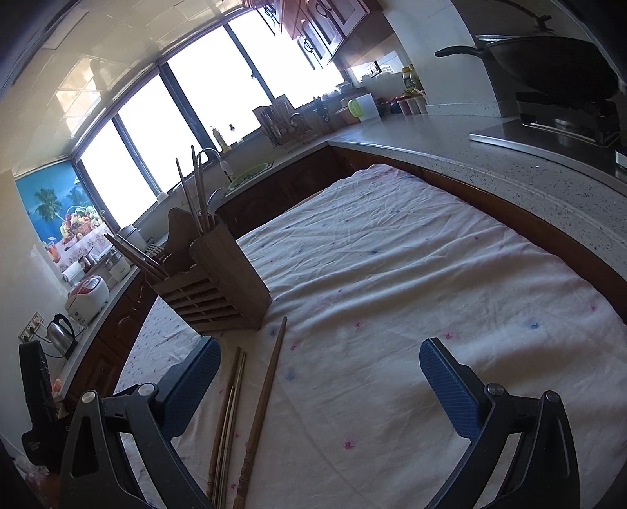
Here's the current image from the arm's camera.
<question>What's the length of the vector from the surface at (310,123) to the surface at (290,137) in millimeters? A rough figure will do.</question>
<answer>Approx. 172 millimetres.</answer>
<question>Tell me the distance between the camera and the surface at (461,317). Measure in millimeters. A rough figure will do.</question>
<answer>Approx. 178 millimetres.</answer>
<question>Guess how far the surface at (136,148) is from the lens. Measure in millimeters. A rough figure will do.</question>
<answer>Approx. 1533 millimetres.</answer>
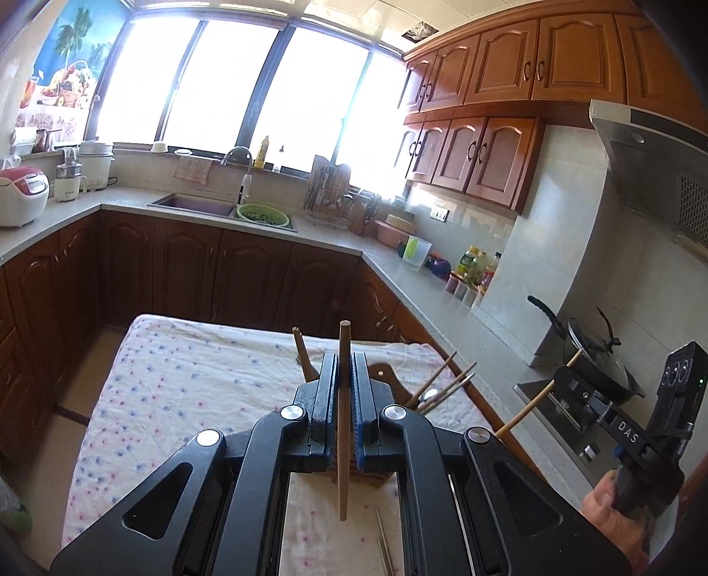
<question>What's the length of the vector from the surface at (399,214) to the surface at (379,158) in millimeters? A rough figure will do.</question>
<answer>Approx. 456 millimetres.</answer>
<question>Tell me the distance between the camera and the surface at (379,158). Measure in millimeters. A rough figure will do.</question>
<answer>Approx. 1882 millimetres.</answer>
<question>Guess how far the surface at (216,118) is from the lens. Measure in millimeters. A rough figure will do.</question>
<answer>Approx. 1470 millimetres.</answer>
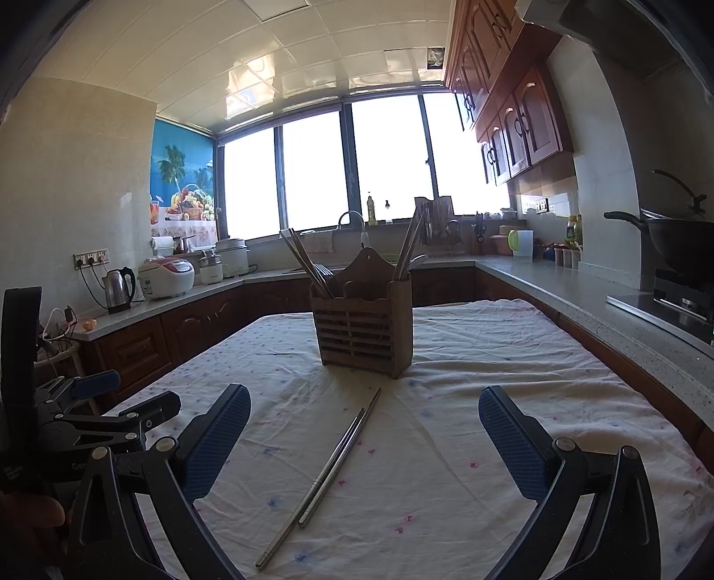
<question>What's the length of the vector from the surface at (396,384) to the surface at (289,155) in millimeters? A rough figure will do.</question>
<answer>Approx. 2389 millimetres.</answer>
<question>Tell me the distance between the camera and the surface at (289,155). Measure in millimeters. A rough figure will do.</question>
<answer>Approx. 2130 millimetres.</answer>
<question>Guess how far the surface at (308,202) is from the lens. Measure in millimeters. A rough figure will do.</question>
<answer>Approx. 2204 millimetres.</answer>
